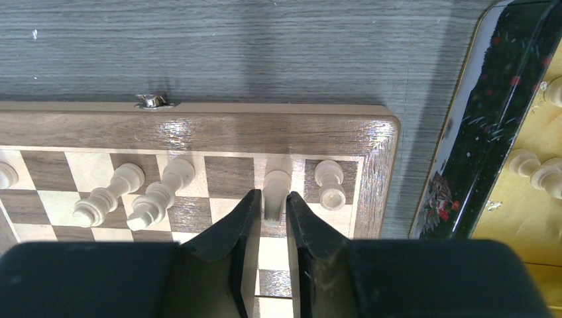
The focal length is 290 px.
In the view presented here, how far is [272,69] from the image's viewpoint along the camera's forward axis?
0.173 metres

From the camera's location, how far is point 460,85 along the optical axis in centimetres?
16.4

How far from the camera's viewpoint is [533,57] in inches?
4.54

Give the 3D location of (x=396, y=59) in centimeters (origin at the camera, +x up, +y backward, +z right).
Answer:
(5.9, -16.5, 6.9)

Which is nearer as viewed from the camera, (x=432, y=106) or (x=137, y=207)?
(x=137, y=207)

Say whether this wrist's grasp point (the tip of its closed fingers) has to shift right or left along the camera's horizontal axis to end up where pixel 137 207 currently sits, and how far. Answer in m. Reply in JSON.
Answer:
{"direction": "left", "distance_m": 0.063}

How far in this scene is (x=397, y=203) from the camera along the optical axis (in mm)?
206

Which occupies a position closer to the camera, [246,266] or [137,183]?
[246,266]

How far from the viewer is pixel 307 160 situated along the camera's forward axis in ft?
0.556

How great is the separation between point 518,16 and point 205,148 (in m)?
0.166

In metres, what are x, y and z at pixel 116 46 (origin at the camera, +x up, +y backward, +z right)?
(0.072, -0.174, -0.099)

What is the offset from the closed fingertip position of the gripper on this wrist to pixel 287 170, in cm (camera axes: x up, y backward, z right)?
(1.3, -2.4, 0.9)

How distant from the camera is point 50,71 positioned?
18.5cm

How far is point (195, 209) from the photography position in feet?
0.628

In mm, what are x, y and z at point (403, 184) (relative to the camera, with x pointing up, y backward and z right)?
(-15, -199, 88)

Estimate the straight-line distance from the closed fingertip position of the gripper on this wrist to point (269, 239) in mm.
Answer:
58

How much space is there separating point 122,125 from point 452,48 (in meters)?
0.196

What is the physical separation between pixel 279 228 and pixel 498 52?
0.153 metres

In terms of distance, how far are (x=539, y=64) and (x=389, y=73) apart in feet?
0.225

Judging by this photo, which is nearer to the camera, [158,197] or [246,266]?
[246,266]

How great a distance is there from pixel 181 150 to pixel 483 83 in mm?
169

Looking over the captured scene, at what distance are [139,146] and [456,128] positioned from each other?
189mm

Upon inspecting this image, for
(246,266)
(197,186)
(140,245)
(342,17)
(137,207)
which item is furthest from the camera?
(197,186)

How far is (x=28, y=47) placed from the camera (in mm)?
179

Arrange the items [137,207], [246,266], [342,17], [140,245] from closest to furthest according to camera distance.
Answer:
[140,245]
[246,266]
[137,207]
[342,17]

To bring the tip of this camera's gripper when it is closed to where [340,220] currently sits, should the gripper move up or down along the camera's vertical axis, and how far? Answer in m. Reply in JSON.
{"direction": "down", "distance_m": 0.019}

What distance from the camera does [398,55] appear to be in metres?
0.164
